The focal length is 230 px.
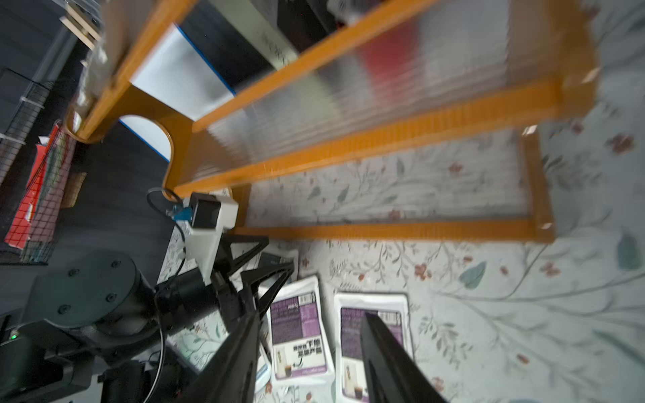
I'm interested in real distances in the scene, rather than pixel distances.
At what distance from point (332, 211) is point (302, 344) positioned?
0.634 ft

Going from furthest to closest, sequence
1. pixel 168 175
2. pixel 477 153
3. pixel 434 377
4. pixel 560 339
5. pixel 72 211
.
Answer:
pixel 72 211, pixel 168 175, pixel 477 153, pixel 434 377, pixel 560 339

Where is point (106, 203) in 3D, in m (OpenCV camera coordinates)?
(-0.590, 0.015, 0.643)

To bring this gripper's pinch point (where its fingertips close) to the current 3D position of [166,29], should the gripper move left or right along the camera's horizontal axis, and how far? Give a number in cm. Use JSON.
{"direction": "left", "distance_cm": 10.8}

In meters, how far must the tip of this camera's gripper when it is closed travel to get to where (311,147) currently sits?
0.159

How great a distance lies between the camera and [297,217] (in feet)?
1.373

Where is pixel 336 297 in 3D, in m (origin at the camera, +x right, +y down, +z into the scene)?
(0.033, 0.135, 0.329)

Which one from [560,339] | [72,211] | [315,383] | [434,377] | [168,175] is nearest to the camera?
[560,339]

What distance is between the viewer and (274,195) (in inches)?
18.68

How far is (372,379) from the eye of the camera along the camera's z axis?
0.261ft

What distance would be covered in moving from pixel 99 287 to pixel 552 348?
1.249 feet

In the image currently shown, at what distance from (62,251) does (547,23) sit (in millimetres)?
921

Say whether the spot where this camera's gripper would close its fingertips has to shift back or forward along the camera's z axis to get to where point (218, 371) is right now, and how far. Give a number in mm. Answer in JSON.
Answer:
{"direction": "back", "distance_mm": 32}

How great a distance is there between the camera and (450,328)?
9.56 inches

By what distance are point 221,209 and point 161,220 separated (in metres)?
0.643

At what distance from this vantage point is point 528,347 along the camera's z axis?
8.13 inches

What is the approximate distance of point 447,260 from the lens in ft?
0.863

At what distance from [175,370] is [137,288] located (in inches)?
16.02

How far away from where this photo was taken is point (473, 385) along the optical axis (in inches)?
8.65

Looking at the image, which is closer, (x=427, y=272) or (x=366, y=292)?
(x=427, y=272)

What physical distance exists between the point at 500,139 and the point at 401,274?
0.624ft

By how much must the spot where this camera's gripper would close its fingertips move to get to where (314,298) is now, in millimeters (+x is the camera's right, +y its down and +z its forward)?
(1, 93, 252)

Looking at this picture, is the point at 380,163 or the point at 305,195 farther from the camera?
the point at 305,195

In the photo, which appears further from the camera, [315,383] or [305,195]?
[305,195]

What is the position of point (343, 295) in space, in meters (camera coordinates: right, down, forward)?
(0.043, 0.130, 0.324)

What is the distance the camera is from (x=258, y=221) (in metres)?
0.481
